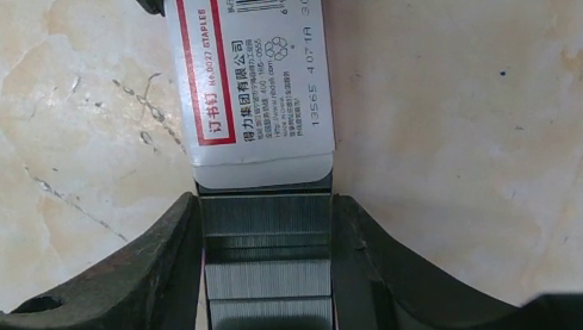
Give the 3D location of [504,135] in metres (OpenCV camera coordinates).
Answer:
(0.060, -0.008, 0.144)

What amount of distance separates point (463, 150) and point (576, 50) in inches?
1.56

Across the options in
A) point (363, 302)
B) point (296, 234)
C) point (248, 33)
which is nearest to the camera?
point (363, 302)

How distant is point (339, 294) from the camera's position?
0.121 metres

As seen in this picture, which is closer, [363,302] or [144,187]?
[363,302]

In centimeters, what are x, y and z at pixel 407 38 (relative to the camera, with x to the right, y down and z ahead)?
(3.1, -3.4, 13.6)

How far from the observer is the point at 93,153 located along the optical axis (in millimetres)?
149

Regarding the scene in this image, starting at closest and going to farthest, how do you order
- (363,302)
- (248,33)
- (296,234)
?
(363,302)
(248,33)
(296,234)

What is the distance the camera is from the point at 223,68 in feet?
0.413

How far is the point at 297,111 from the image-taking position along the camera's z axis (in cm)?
13.0

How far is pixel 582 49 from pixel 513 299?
0.078 m

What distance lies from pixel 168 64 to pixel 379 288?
0.088 meters

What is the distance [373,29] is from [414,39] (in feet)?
0.037

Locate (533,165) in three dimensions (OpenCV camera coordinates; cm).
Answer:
(6.9, 0.0, 14.7)

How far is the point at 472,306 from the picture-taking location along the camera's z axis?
0.232 feet

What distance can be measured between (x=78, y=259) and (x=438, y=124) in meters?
0.116

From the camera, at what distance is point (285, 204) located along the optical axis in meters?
0.142

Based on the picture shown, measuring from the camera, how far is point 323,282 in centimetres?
15.0

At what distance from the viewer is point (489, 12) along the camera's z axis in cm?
13.3

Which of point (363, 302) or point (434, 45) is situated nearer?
point (363, 302)

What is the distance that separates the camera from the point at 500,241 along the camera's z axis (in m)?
0.156

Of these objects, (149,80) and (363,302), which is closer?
(363,302)

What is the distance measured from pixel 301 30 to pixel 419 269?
0.208 feet
